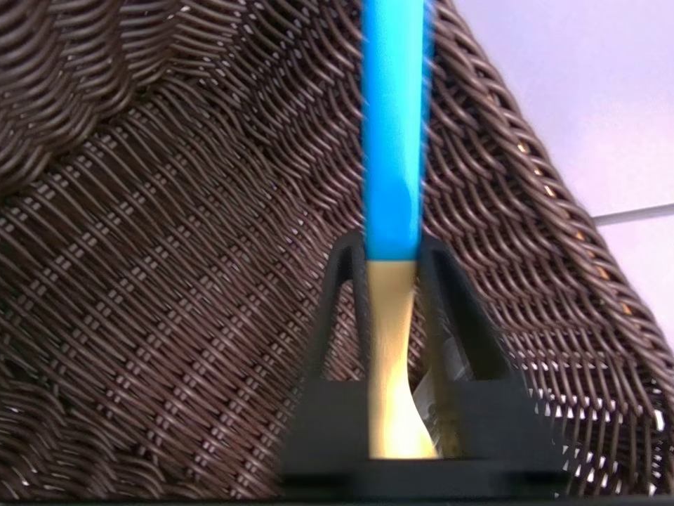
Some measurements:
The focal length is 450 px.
[INFO] point-to-point distance the spoon at pixel (392,211)–the point at (118,138): 12.2 cm
[INFO] the spoon at pixel (392,211) distance to camera: 12.0 cm
[INFO] farthest of the point at (35,263) and the point at (192,204): The point at (192,204)
[INFO] the point at (538,360) or the point at (118,138) farther away: The point at (538,360)
[INFO] the point at (192,204) to the point at (538,360) dist: 17.8 cm
